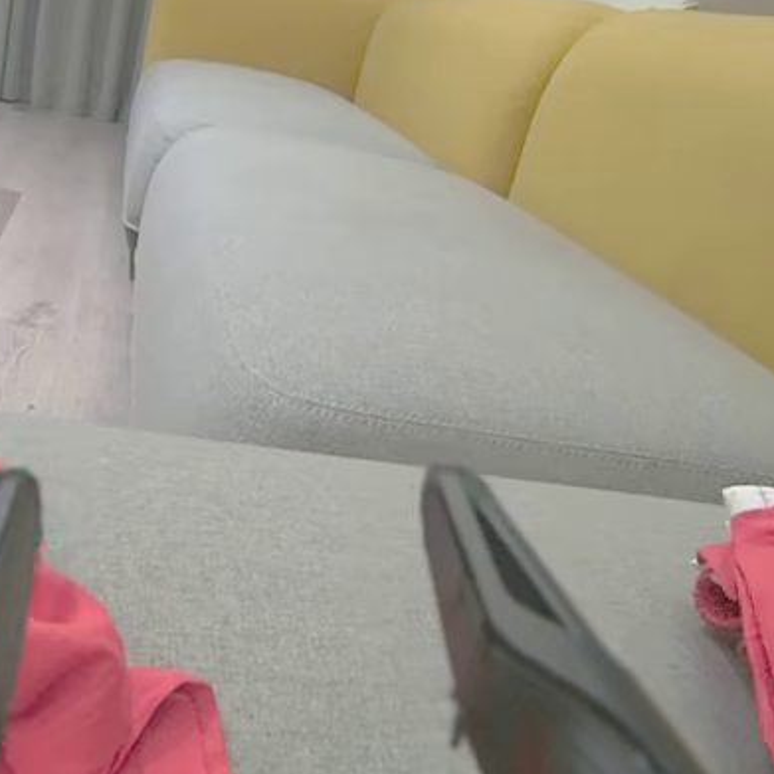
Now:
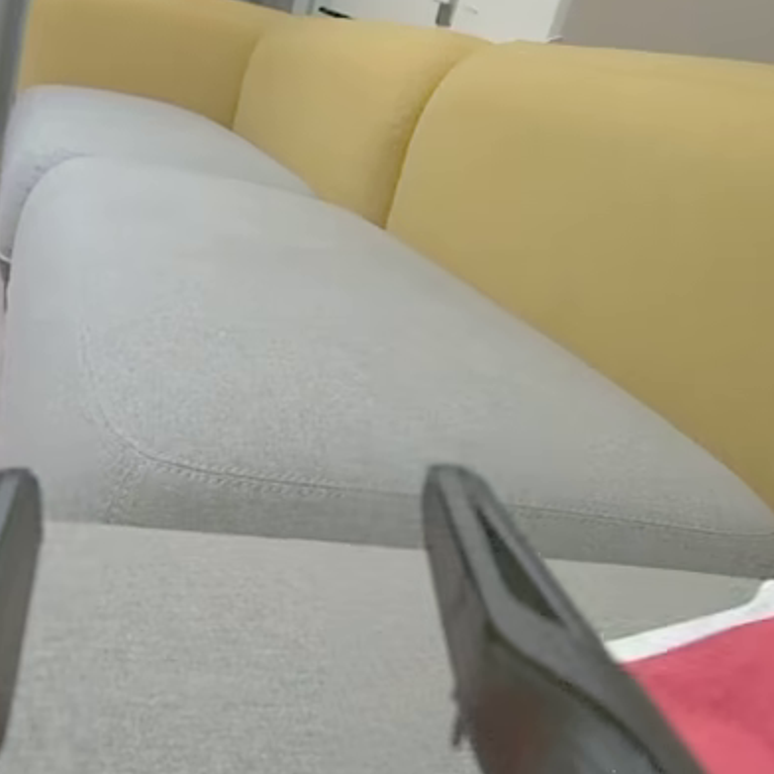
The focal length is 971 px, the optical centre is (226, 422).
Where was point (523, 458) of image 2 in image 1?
[641, 410]
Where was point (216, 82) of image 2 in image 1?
[339, 54]
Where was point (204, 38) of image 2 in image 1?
[328, 11]
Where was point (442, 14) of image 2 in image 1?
out of view
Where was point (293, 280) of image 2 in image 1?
[417, 241]
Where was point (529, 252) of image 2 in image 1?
[655, 220]
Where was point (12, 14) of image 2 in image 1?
out of view
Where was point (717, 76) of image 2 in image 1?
out of view
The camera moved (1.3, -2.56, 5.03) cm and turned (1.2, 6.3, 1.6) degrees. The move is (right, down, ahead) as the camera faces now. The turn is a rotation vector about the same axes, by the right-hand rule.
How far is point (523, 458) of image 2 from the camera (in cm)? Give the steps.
Same point in image 1: (641, 410)
Lens distortion: small
With the camera's turn undone = (641, 410) rotated by (-1.2, -6.3, -1.6) degrees = (520, 421)
Parallax in y = 421 - 458 = -37 px
Pixels from centre = 421 - 422 = -1 px
Depth = (focal length * move down - pixels from centre * move ahead) / parallax = (971 * (-2.56) - (-1) * 5.03) / (-37) = (-2485.76 - (-5.03)) / (-37) = -2480.73 / (-37) = 67.0 cm
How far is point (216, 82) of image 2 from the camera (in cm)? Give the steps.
Same point in image 1: (339, 54)
Lens distortion: small
With the camera's turn undone = (339, 54) rotated by (-1.2, -6.3, -1.6) degrees = (221, 78)
Parallax in x = 221 - 216 = 5 px, too small to triangulate
Depth by eye: about 269.5 cm
